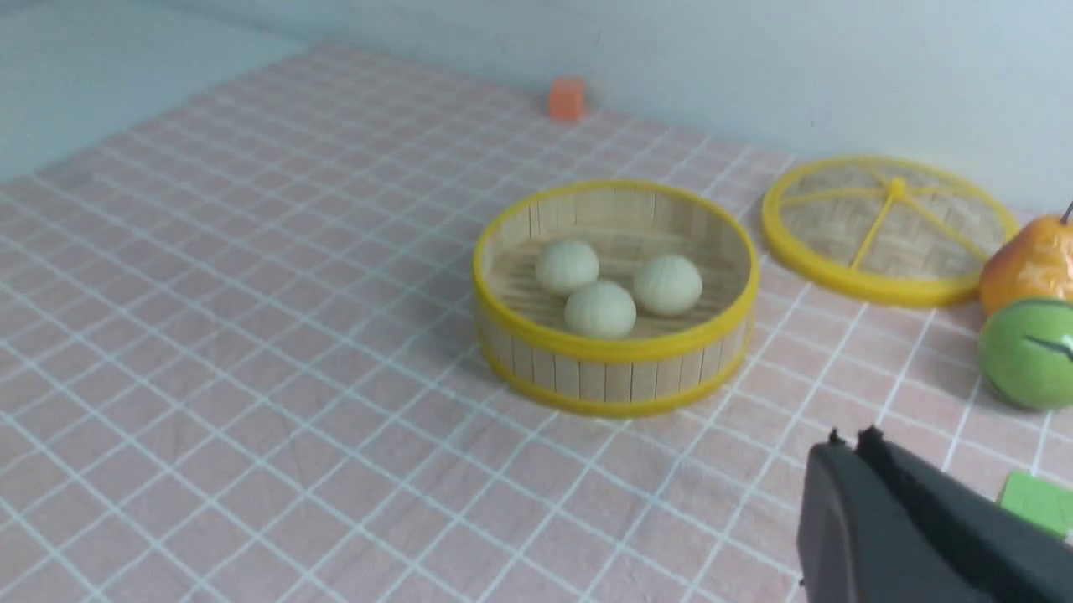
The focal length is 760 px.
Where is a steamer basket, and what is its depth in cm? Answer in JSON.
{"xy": [639, 375], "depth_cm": 52.4}
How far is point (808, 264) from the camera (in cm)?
66.5
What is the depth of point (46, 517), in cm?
49.8
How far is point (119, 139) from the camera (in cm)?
95.5
